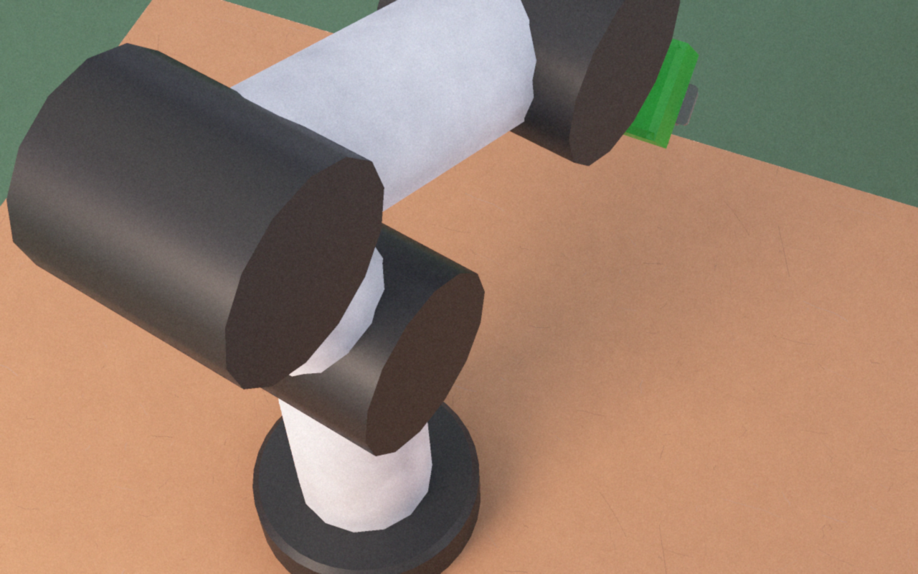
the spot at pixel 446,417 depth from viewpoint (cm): 94.1
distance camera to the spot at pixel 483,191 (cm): 108.0
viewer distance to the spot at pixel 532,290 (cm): 103.3
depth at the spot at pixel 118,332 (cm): 102.6
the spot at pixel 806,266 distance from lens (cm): 103.5
